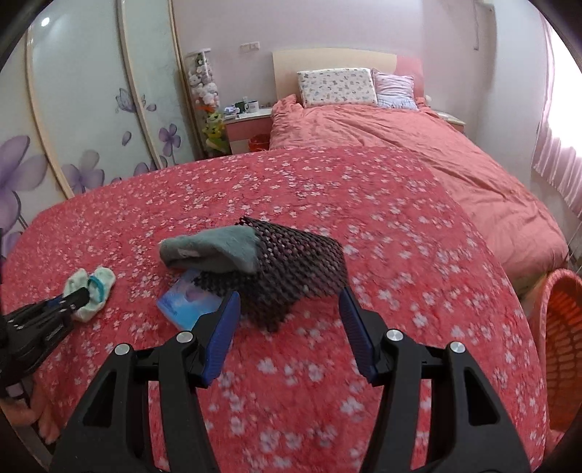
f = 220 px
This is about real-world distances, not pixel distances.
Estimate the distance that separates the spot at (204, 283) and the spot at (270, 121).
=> 71 in.
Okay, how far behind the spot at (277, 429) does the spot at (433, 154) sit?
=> 33 in.
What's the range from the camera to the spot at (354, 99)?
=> 63 in.
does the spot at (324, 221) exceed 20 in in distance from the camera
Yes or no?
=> No.
